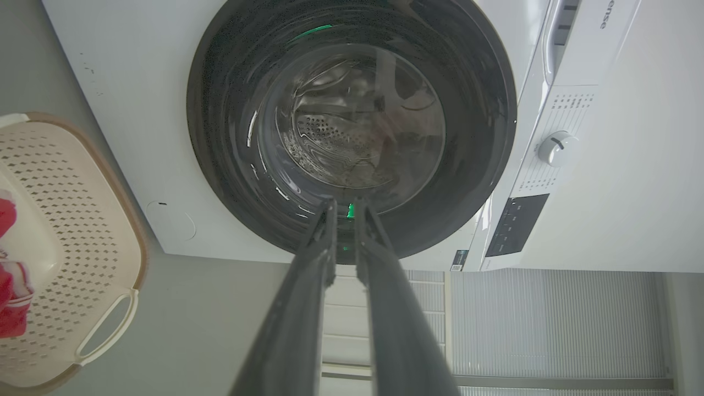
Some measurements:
depth of the point at [332, 31]: 347 mm
range to the point at [280, 163]: 506 mm
3D distance between the point at [280, 163] and the point at [106, 291]: 340 mm
the point at [567, 83]–the point at [89, 27] distance: 696 mm
proximity winner the point at [591, 149] vs the point at [87, 155]: the point at [87, 155]
true distance the point at [87, 155] to the point at [332, 31]: 361 mm
the point at [89, 27] depth value: 368 mm
the point at [106, 291] depth estimate: 406 mm
